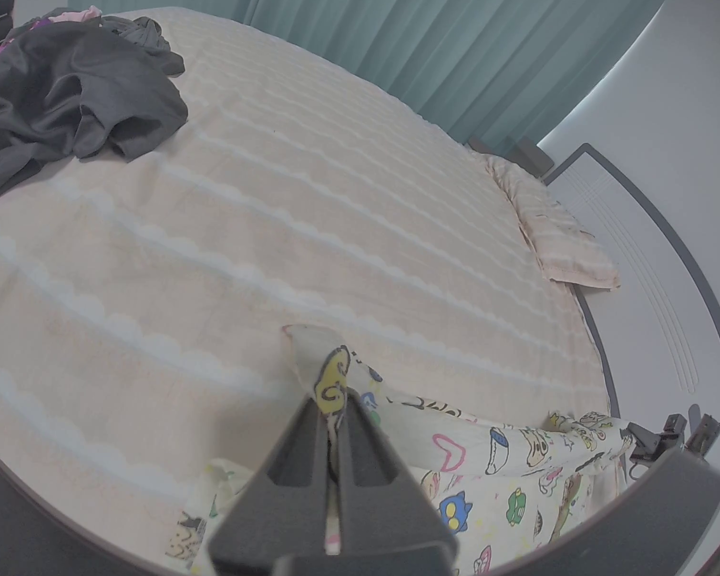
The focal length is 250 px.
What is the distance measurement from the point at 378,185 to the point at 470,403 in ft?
1.040

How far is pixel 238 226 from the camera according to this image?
198mm

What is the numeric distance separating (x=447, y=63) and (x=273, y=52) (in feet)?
2.927

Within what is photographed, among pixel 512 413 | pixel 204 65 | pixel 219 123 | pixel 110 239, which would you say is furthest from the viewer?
pixel 204 65

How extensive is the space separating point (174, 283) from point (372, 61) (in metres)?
1.356

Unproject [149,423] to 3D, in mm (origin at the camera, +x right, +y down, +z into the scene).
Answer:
(-119, 83, 104)

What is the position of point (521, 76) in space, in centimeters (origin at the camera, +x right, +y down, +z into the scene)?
(90.8, -108.1, 90.9)

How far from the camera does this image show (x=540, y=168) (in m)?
1.082

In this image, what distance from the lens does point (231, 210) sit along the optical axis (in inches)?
7.92

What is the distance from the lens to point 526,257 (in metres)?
0.591

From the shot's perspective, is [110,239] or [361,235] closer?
[110,239]

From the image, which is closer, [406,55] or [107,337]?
[107,337]

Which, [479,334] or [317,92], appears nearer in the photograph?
[479,334]

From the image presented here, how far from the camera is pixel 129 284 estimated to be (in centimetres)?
12.7

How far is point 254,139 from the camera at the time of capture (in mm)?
266

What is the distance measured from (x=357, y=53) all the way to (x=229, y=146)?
45.93 inches

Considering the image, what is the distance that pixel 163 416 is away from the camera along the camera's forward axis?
11.1 cm

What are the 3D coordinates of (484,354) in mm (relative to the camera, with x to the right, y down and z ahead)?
(159, 86, 299)

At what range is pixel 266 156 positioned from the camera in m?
0.263

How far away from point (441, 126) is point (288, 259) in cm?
142.8

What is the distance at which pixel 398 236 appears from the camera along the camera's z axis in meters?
0.321

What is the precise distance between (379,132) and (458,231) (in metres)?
0.296

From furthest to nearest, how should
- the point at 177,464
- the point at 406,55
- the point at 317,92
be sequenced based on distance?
the point at 406,55, the point at 317,92, the point at 177,464
